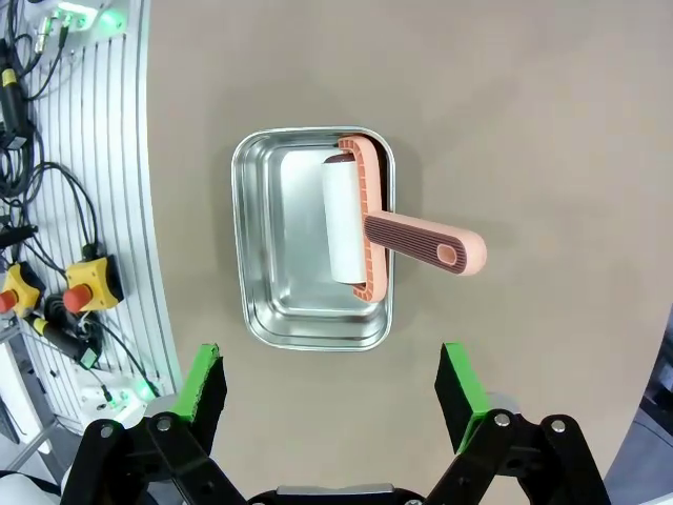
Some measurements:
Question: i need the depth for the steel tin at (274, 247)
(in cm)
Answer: It's 35.7 cm away.

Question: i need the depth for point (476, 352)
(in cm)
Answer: It's 37.0 cm away.

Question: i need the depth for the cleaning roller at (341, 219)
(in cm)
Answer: It's 30.2 cm away.

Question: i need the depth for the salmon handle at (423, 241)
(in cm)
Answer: It's 22.0 cm away.

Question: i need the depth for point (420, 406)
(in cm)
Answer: It's 39.5 cm away.

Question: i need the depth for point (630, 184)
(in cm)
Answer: It's 30.2 cm away.

